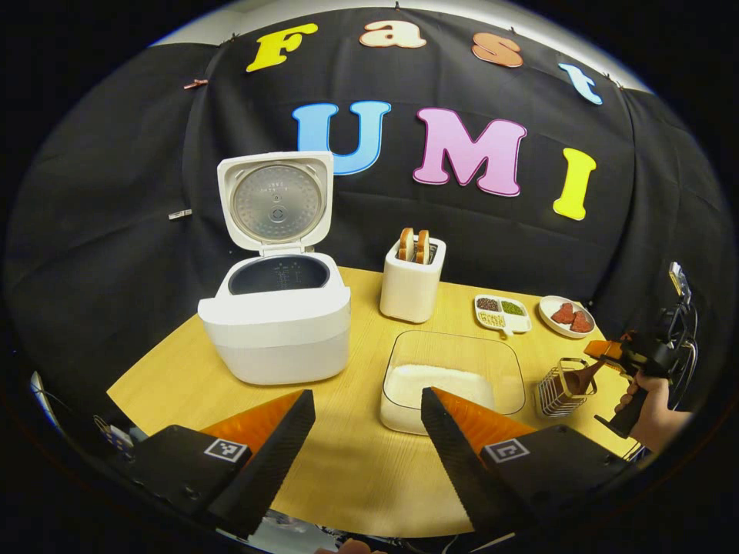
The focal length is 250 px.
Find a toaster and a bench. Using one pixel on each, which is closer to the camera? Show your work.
Toaster: pixel (411, 287), depth ~ 51.6 cm
Bench: pixel (349, 453), depth ~ 27.5 cm
Depths: 27.5 < 51.6
Answer: bench
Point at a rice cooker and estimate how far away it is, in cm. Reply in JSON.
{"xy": [275, 319], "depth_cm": 28.9}
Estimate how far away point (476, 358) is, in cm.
43.8
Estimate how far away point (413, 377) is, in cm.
38.1
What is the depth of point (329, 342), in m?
0.335
